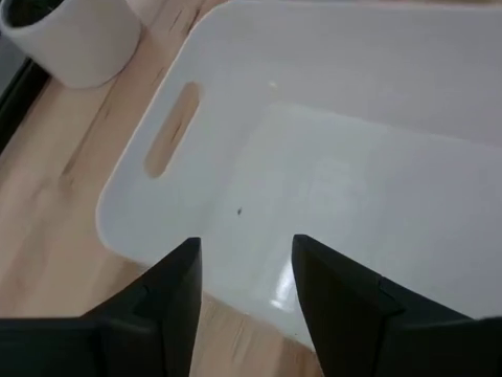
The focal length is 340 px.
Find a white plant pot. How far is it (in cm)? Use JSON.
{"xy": [80, 42], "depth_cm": 28.1}
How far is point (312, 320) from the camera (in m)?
0.090
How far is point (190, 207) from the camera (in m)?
0.228
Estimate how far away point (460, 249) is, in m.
0.164
